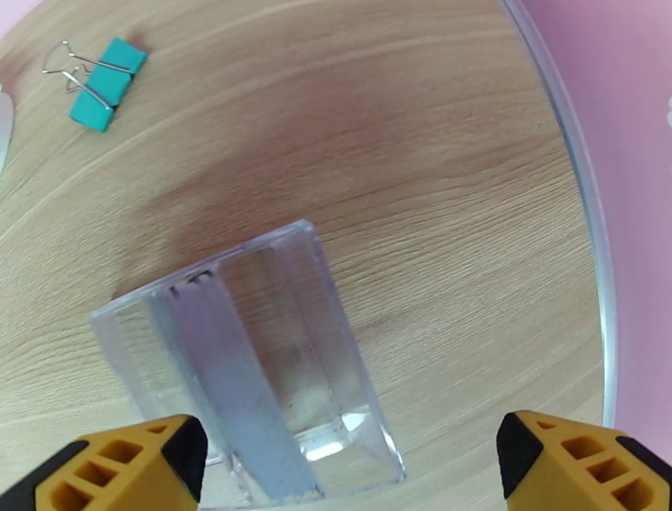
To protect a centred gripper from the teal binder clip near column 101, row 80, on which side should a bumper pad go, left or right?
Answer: left
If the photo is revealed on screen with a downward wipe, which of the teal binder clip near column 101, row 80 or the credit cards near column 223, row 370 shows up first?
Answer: the teal binder clip
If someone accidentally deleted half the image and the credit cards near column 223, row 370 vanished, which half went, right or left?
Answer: left
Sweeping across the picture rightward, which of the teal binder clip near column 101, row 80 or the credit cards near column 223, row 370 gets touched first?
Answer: the teal binder clip
